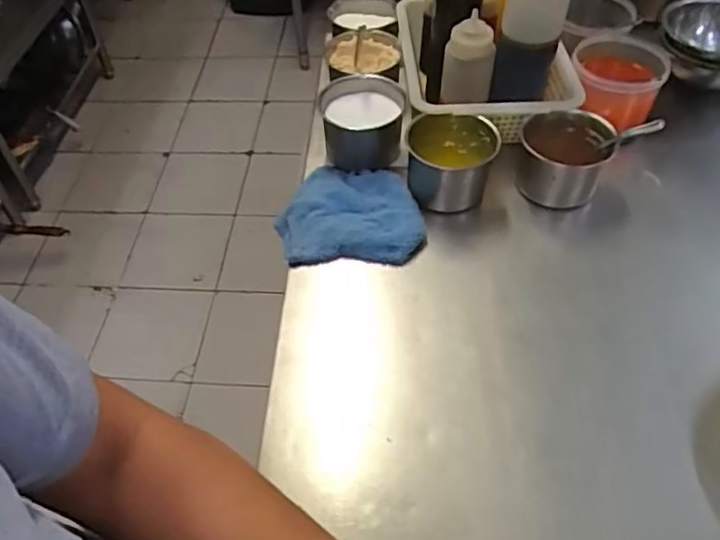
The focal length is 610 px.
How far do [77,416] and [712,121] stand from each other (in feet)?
3.090

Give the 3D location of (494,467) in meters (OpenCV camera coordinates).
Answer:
(0.128, 0.187, 0.596)

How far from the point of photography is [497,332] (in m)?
0.701

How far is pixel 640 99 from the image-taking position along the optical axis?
2.800ft

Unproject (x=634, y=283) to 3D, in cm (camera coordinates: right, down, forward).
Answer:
(31.6, 1.4, 71.8)

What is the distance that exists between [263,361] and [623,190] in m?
1.154

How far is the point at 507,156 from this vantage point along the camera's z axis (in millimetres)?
853

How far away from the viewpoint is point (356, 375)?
665mm

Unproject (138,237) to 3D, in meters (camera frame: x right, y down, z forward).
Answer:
(-0.740, -0.110, 2.004)

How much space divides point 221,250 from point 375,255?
50.06 inches

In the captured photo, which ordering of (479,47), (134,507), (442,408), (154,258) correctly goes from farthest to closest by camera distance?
(154,258) > (479,47) > (442,408) > (134,507)

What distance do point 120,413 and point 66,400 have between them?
0.062 meters

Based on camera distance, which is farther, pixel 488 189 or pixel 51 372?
pixel 488 189

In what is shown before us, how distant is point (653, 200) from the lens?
81.3cm

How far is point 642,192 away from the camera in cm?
82.3

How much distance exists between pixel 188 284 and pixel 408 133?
1218 mm

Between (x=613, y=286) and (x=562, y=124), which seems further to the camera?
(x=562, y=124)

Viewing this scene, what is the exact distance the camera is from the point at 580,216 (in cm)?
81.6

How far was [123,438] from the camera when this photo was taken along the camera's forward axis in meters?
0.397

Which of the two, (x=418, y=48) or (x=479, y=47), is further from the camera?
(x=418, y=48)

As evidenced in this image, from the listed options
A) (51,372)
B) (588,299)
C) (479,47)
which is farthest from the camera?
(479,47)

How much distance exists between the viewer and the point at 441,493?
1.921ft

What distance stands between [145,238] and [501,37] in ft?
4.957
